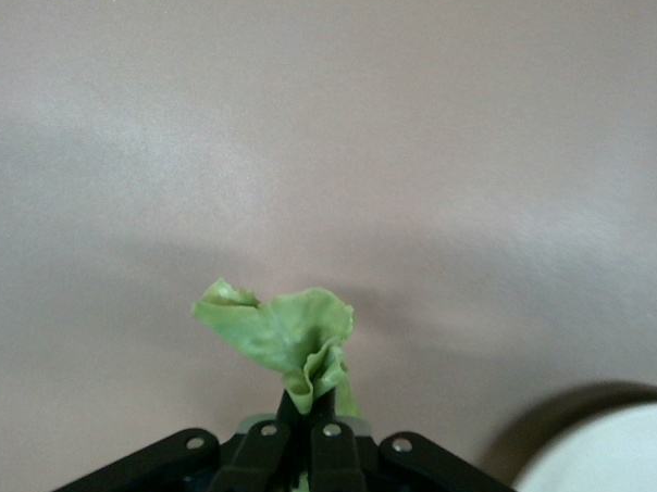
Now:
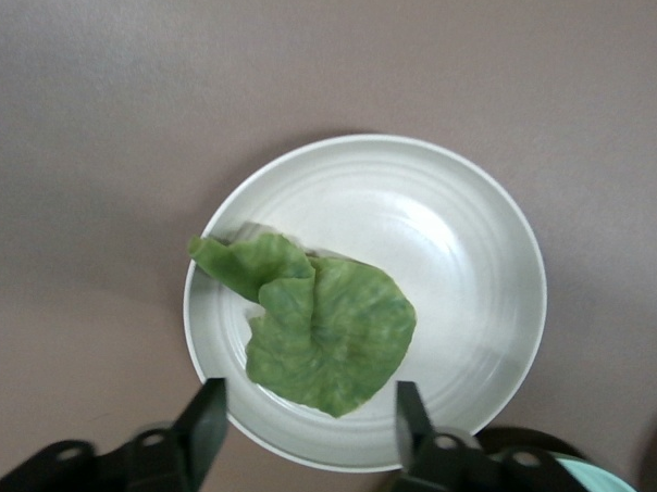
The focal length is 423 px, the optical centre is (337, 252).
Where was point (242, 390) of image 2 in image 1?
out of view
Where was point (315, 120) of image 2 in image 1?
[569, 380]
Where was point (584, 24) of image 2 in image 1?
out of view
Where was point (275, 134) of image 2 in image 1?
[536, 398]
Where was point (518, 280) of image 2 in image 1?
out of view
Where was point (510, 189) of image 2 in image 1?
out of view
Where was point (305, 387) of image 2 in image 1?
out of view
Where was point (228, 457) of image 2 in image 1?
out of view
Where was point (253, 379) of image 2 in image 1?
out of view
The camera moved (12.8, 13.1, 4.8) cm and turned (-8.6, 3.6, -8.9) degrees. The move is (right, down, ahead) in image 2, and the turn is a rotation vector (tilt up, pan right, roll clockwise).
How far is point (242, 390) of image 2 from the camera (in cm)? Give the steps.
Match in image 1: out of view, so can't triangulate
Depth ≈ 24.9 cm
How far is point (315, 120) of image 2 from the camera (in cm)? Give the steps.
Match in image 1: (569, 380)
Lens distortion: small
Without the rotation = (569, 380) rotated by (8.6, -3.6, 8.9) degrees = (512, 340)
Disparity in y = 340 − 120 = 220 px
Pixels from centre = 340 − 252 = 88 px
Depth = (focal length × move down − pixels from centre × move ahead) ÷ disparity = (423 × 13.1 − 88 × 4.8) ÷ 220 = (5541.3 − 422.4) ÷ 220 = 5118.9 ÷ 220 = 23.3 cm
